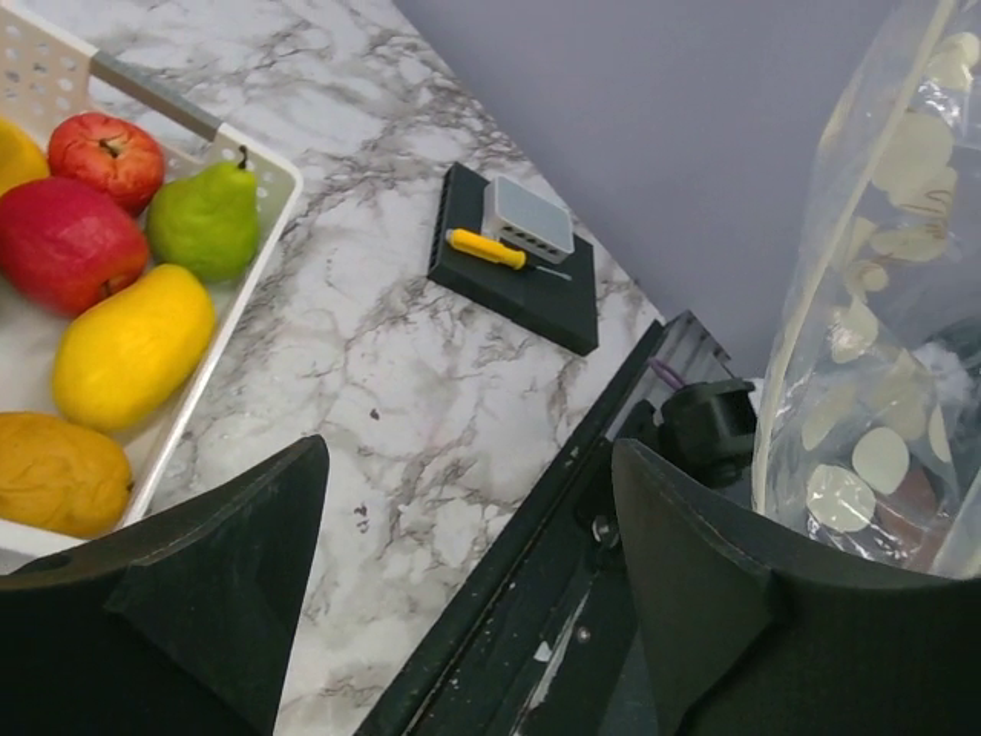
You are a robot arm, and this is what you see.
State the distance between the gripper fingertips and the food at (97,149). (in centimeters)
36.3 cm.
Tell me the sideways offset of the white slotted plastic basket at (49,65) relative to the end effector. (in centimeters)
27.7 cm left.
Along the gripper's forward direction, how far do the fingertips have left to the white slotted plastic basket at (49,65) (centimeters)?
31.3 cm.
